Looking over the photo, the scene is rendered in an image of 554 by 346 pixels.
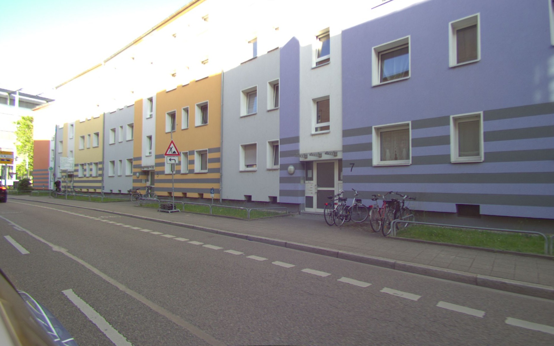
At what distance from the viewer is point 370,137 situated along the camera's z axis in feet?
33.0

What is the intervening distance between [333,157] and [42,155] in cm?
4692

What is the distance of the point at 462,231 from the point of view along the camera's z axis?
7.49m

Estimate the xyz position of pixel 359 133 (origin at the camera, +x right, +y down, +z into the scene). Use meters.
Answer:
(3.11, -1.33, 10.35)

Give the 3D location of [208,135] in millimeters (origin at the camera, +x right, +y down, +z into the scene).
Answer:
(-3709, -2077, 16604)

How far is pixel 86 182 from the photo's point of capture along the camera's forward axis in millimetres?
28171

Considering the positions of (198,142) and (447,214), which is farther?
(198,142)

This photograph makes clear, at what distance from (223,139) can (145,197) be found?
7634mm

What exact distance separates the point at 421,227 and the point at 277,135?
7.09 m

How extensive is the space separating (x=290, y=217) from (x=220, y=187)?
18.0 ft

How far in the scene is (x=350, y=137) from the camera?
10596 millimetres

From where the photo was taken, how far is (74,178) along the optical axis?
30.0m

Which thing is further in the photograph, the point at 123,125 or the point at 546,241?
the point at 123,125

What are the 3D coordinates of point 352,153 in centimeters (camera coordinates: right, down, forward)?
(290, -66, 1051)

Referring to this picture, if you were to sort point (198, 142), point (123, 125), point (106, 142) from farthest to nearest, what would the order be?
point (106, 142) → point (123, 125) → point (198, 142)

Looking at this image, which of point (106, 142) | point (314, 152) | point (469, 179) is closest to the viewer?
point (469, 179)

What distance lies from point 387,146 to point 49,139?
47.1 m

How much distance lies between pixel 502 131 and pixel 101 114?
2940 centimetres

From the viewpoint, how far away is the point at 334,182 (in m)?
11.5

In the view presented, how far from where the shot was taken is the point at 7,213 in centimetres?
1395

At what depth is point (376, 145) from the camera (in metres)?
10.1

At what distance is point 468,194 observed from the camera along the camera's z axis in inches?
318

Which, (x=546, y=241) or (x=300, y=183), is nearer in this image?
(x=546, y=241)
